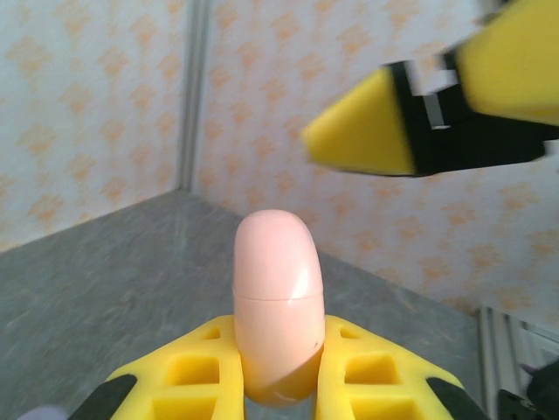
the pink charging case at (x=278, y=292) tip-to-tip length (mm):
42
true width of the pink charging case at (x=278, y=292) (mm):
19
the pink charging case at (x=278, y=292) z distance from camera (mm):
69
